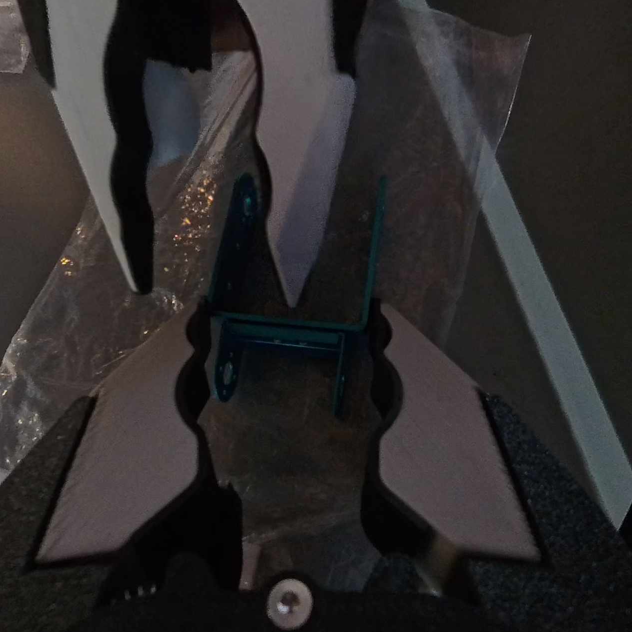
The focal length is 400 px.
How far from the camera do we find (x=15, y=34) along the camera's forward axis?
9.48 inches

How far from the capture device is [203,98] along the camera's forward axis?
8.20 inches

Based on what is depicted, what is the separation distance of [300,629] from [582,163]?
188 millimetres

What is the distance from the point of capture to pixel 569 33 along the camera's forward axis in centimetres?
19.2

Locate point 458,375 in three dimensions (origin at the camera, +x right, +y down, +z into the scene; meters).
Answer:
(0.034, 0.015, 0.099)

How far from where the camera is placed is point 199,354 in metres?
0.11

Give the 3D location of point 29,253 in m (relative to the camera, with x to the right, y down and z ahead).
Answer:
(-0.139, -0.029, 0.190)

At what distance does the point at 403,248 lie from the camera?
166 mm

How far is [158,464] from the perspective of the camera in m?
0.07

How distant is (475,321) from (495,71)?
117mm

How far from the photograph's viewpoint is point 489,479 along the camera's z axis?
7.2 cm

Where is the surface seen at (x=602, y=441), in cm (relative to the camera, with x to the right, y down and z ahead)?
(9.2, 4.2, 13.3)

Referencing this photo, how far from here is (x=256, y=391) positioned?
0.15m

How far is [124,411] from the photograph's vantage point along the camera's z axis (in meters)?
0.08
